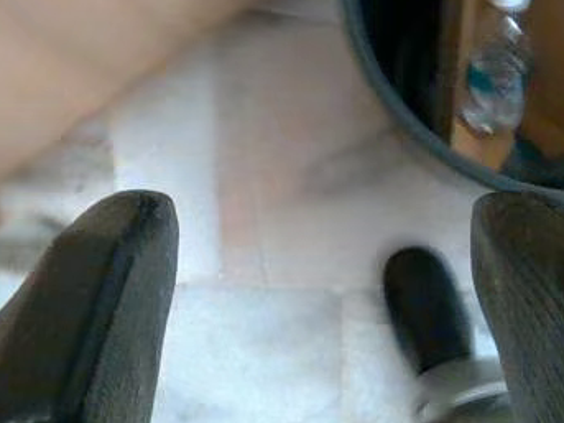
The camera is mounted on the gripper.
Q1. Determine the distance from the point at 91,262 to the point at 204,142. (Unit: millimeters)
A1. 641 millimeters.

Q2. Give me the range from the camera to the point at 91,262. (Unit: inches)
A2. 2.8 inches.

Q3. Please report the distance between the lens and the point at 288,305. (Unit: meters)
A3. 0.675 meters.

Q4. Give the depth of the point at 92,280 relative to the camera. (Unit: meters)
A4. 0.070 meters.

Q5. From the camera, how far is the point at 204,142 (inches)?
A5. 27.7 inches.

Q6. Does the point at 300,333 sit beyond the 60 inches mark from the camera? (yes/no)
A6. No.

